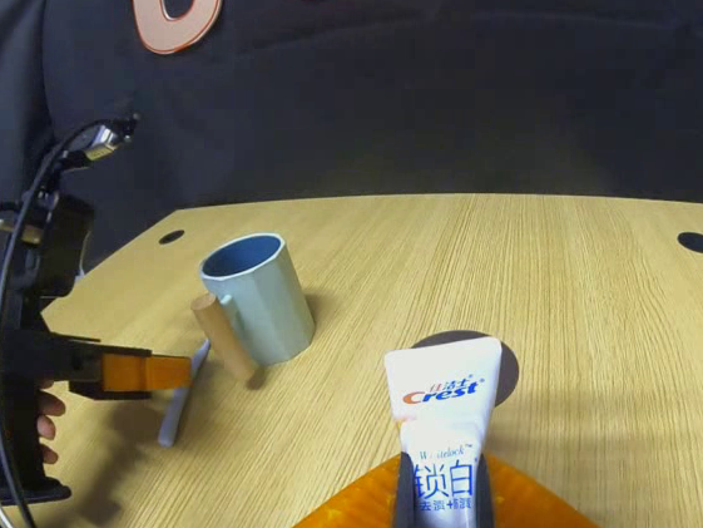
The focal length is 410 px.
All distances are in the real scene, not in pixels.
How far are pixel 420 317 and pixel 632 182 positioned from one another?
0.37 metres

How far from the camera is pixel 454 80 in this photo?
43.8 cm

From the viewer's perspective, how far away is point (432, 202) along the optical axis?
53.8 centimetres

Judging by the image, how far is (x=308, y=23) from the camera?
0.45m

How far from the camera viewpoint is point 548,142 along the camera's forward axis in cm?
44.1

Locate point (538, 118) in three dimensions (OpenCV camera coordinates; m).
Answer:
(0.218, -0.209, 0.425)

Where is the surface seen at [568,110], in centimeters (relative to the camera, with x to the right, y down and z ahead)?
(24.8, -21.8, 40.1)

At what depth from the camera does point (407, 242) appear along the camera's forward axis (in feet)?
1.48

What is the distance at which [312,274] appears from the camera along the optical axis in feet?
1.42

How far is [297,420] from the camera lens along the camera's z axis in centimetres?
25.6

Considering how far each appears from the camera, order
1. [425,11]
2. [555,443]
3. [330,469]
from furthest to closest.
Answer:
[425,11] → [330,469] → [555,443]

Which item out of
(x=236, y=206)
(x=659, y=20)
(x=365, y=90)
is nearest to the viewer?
(x=659, y=20)

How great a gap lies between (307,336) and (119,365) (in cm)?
15.9

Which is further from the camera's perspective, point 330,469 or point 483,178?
point 483,178

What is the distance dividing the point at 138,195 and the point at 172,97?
9.55 inches

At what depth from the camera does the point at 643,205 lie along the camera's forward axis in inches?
16.44

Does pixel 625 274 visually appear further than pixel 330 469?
Yes

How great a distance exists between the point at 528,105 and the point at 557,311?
0.979ft

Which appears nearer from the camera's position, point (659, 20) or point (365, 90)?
point (659, 20)

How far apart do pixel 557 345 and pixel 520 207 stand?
272 millimetres

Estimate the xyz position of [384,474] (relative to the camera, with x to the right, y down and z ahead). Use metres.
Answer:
(0.008, 0.083, 0.122)

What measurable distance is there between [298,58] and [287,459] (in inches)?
21.05

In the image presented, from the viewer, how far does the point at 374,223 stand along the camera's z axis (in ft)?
1.68
